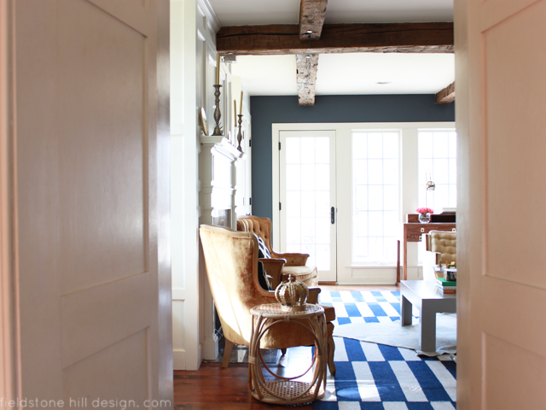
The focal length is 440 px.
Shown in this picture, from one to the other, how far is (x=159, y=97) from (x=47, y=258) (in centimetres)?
64

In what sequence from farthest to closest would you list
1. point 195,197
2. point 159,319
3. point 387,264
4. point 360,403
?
point 387,264 > point 195,197 > point 360,403 > point 159,319

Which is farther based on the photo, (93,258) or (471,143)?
(471,143)

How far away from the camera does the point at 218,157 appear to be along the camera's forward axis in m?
3.42

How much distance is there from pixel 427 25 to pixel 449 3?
0.32 metres

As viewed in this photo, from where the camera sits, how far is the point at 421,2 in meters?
3.22

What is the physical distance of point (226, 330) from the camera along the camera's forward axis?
277 centimetres

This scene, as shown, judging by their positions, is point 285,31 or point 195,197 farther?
point 285,31

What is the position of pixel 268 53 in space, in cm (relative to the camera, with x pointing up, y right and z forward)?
(127, -4, 366)

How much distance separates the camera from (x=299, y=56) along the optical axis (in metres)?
4.00

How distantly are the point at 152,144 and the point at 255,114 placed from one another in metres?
4.96

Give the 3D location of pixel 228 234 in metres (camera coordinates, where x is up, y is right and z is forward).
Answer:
(-0.17, -0.26, 2.56)

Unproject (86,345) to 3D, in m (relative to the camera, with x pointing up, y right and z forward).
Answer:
(-0.30, -0.40, 0.93)

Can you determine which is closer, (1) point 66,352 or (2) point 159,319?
(1) point 66,352

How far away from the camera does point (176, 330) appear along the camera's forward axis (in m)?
2.95

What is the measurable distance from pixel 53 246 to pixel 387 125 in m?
5.70

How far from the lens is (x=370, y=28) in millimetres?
3571

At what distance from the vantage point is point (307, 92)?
5282mm

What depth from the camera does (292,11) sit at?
3331 mm

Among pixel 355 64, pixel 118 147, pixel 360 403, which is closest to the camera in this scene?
pixel 118 147

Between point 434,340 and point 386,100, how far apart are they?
12.5 ft

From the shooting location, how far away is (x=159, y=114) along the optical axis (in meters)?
1.30

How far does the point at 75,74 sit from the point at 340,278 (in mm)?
5477
